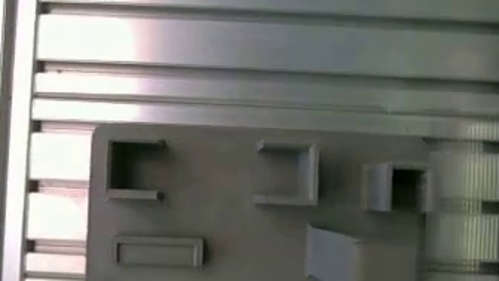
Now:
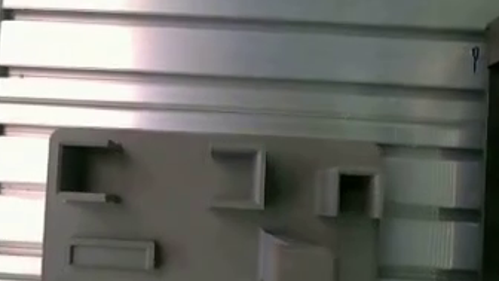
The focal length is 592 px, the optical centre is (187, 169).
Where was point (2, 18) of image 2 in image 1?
[39, 12]
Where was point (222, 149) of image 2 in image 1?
[273, 144]
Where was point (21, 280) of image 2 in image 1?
[63, 279]
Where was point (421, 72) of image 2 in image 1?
[464, 65]
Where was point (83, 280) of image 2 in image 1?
[129, 278]
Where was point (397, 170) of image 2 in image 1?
[440, 164]
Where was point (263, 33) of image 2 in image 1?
[306, 27]
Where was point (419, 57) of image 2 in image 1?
[462, 50]
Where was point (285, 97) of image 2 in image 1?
[329, 91]
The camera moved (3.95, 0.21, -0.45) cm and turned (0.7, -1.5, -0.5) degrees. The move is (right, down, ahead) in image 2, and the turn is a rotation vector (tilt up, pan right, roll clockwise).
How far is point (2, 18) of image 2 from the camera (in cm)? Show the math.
Match in image 1: (39, 12)
Lens distortion: small
Corrected for the turn = (39, 12) rotated by (-0.7, 1.5, 0.5) degrees = (57, 19)
Shift in x = 57 - 2 = 55 px
Pixels from centre = 57 - 187 = -130 px
Depth = (focal length * move right - pixels from centre * move ahead) / shift = (592 * 3.95 - (-130) * (-0.45)) / 55 = (2338.4 - 58.5) / 55 = 2279.9 / 55 = 41.5 cm
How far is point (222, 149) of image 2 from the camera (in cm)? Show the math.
Match in image 1: (273, 144)
Lens distortion: small
Corrected for the turn = (273, 144) rotated by (-0.7, 1.5, 0.5) degrees = (289, 152)
Shift in x = 289 - 222 = 67 px
Pixels from centre = 289 - 187 = 102 px
Depth = (focal length * move right - pixels from centre * move ahead) / shift = (592 * 3.95 - 102 * (-0.45)) / 67 = (2338.4 - (-45.9)) / 67 = 2384.3 / 67 = 35.6 cm
